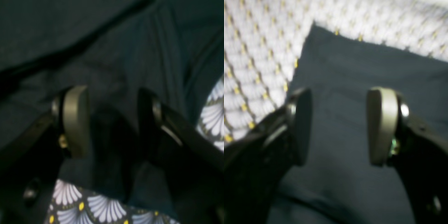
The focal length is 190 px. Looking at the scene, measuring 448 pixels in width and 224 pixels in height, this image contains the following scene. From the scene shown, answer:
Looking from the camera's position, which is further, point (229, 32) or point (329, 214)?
point (229, 32)

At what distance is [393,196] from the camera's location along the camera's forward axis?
200 mm

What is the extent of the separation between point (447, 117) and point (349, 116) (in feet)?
0.423

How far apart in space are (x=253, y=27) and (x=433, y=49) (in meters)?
0.281

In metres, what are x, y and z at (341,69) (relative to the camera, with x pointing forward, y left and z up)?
(0.261, -0.008, 0.059)

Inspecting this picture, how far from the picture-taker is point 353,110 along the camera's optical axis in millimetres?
243

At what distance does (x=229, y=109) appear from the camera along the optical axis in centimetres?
22.8

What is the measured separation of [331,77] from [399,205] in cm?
17.4

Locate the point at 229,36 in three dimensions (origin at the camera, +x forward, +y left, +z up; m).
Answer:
(0.272, 0.153, 0.108)

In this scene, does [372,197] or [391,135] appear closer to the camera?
[391,135]

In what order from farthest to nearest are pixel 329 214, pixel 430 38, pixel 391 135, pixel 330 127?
pixel 430 38 > pixel 330 127 > pixel 329 214 > pixel 391 135

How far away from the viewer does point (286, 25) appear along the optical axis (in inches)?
11.32

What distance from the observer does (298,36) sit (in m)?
0.280

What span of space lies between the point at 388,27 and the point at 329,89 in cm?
15.6

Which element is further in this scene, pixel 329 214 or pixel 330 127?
pixel 330 127

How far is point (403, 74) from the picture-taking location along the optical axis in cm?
26.5

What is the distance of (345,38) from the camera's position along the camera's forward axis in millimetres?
286

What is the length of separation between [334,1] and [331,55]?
0.119m

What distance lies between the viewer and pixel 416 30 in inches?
12.09

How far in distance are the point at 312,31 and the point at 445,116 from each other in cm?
22.7

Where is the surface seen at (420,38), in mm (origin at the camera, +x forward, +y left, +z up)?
(300, -139, 120)

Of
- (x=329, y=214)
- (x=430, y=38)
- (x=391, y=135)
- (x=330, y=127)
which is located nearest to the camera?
(x=391, y=135)

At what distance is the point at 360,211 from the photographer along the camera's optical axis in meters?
0.190
